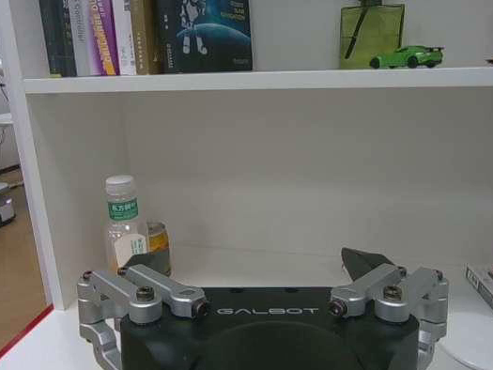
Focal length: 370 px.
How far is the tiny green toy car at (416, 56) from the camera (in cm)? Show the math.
Real size ≈ 7.8 cm
Opposite edges: (371, 58), (443, 55)
Size in pixels = √((443 - 371)² + (58 - 55)²) = 72 px
Distance = focal length · real size / size in pixels = 370 · 7.8 / 72 = 40.1 cm
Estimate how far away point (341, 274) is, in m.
0.633
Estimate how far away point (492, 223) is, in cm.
61.7
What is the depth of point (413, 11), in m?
0.562
